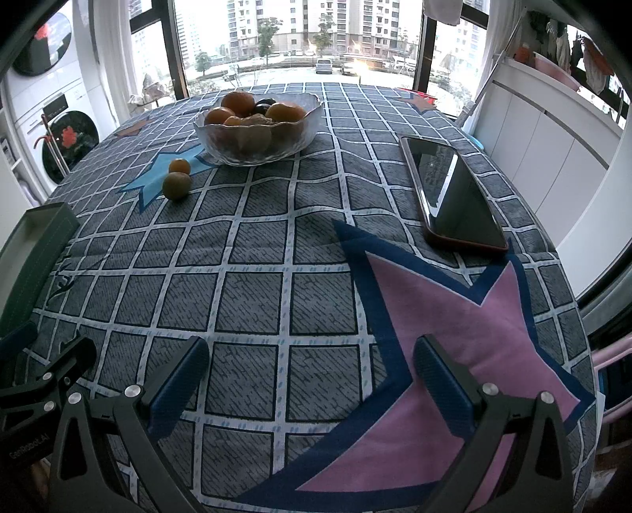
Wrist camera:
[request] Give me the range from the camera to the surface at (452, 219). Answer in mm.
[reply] 154 millimetres
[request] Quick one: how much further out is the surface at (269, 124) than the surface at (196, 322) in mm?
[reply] 46 millimetres
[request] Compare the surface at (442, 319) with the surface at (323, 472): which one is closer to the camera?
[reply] the surface at (323, 472)
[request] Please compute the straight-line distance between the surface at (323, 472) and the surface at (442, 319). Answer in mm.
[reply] 96 millimetres
